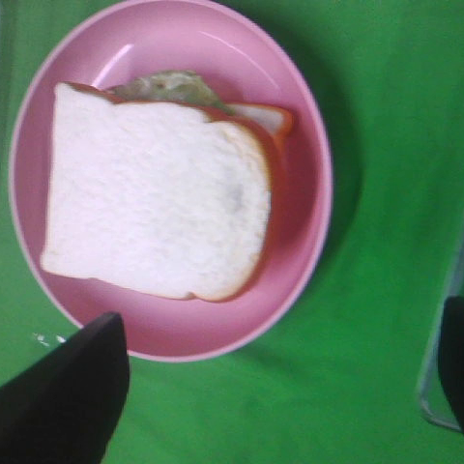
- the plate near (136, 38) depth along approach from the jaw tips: 21.0 cm
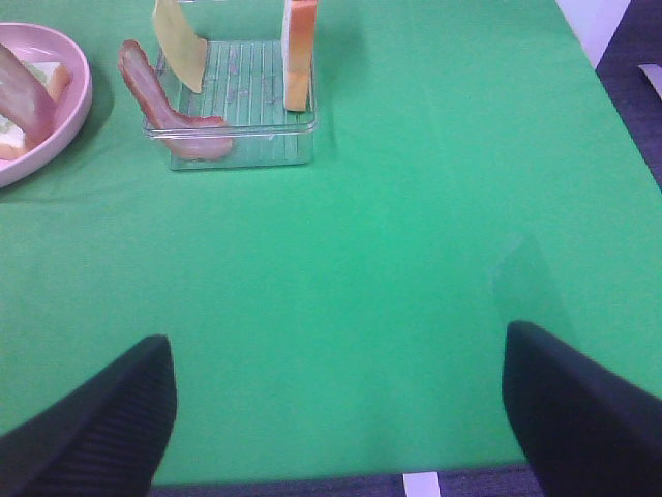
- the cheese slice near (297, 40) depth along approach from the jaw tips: 33.3 cm
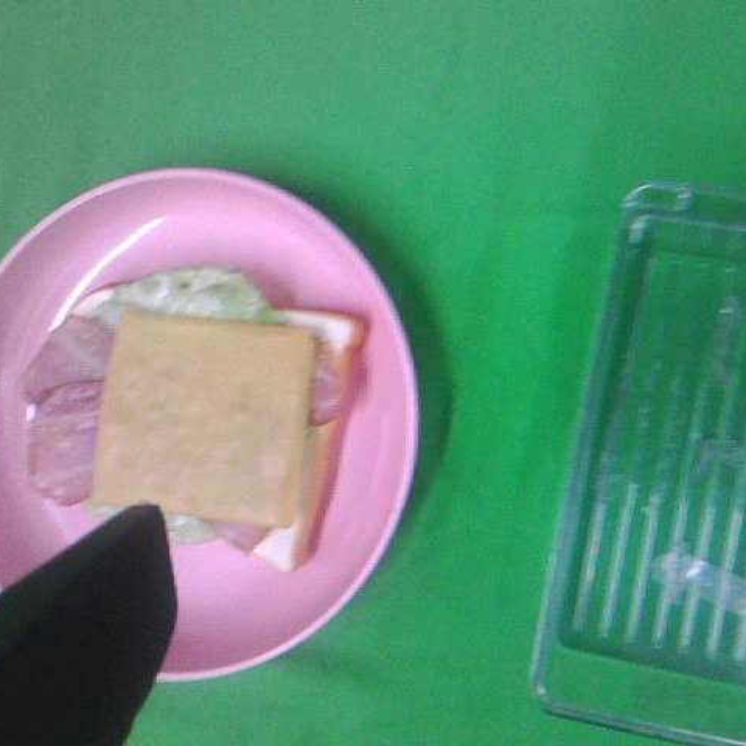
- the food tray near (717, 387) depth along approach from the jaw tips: 19.8 cm
